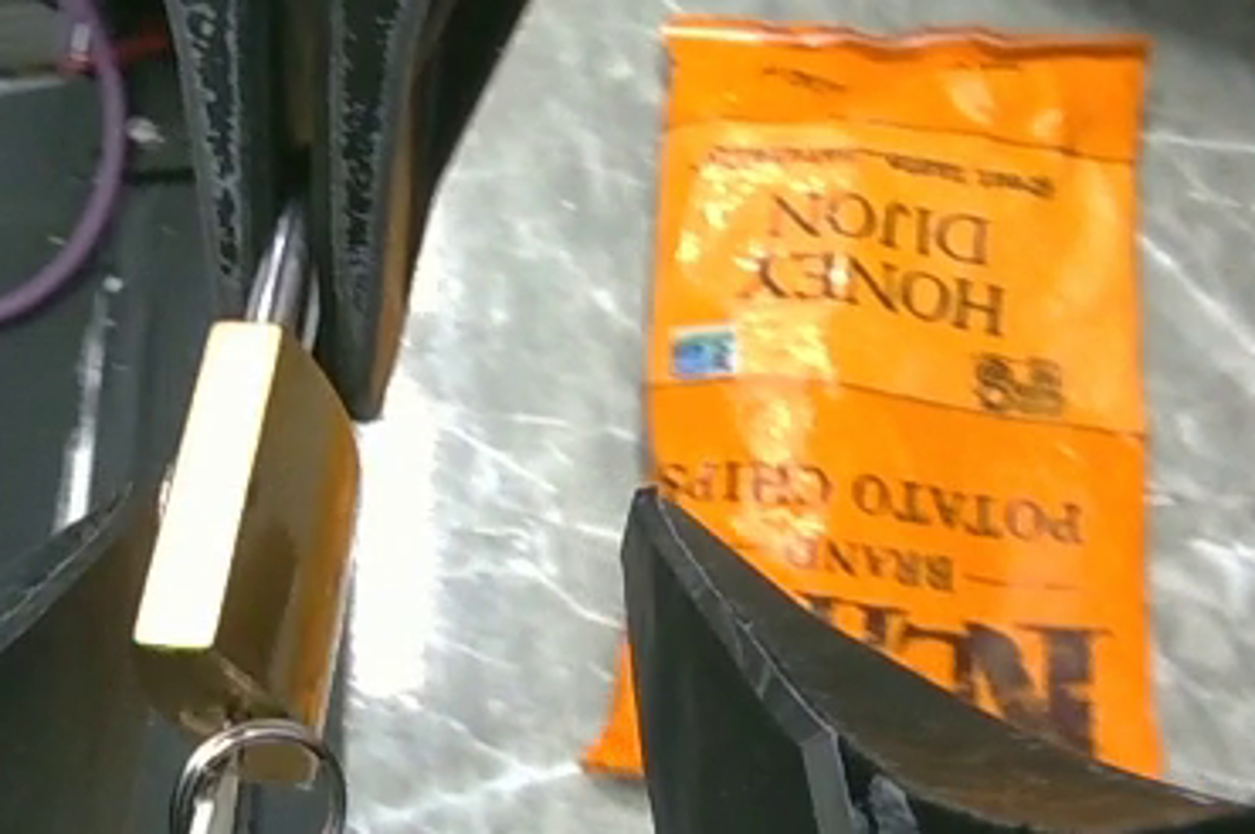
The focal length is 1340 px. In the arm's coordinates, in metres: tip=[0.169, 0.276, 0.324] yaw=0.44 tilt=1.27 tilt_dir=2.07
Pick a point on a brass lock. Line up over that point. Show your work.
Brass lock: pixel (249, 578)
Going straight down, the gripper lands at: (387, 531)
Offset right in the picture ≈ -0.002 m
Offset up in the picture ≈ -0.014 m
Picture right, in the arm's axes = (cos(yaw), sin(yaw)) = (cos(0.44), sin(0.44)) = (0.905, 0.426)
Picture up, in the arm's axes = (-sin(yaw), cos(yaw)) = (-0.426, 0.905)
Move = offset right × picture right + offset up × picture up = -0.002 × (0.905, 0.426) + (-0.014) × (-0.426, 0.905) = (0.004, -0.014) m
New position = tip + move = (0.169, 0.276) + (0.004, -0.014) = (0.173, 0.262) m
Length of the move = √(0.004² + (-0.014)²) = 0.015 m
Already lined up (within 0.02 m)? 0.015 < 0.02, so yes
